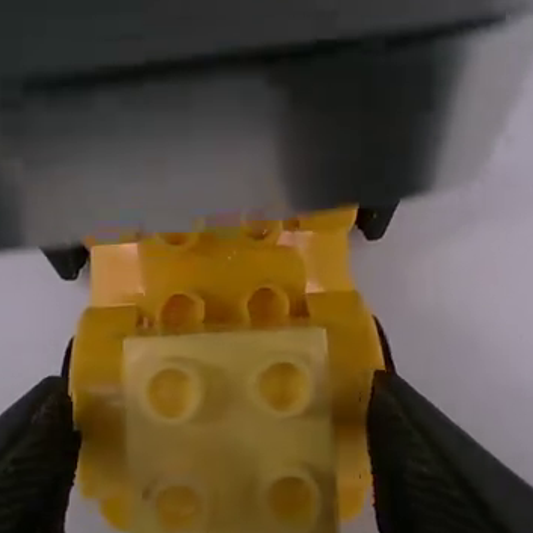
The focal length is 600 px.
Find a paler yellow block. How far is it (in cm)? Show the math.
Location: (227, 409)
Opposite edges: (127, 444), (332, 436)
Apparent span = √((332 − 127)² + (444 − 436)²) = 205 px
Physical span ≈ 3.1 cm
Depth = focal length × physical span ÷ apparent span = 600 × 3.1 ÷ 205 = 9.1 cm
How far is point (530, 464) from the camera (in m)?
0.13
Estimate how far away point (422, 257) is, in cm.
13.6
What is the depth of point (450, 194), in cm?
13.9
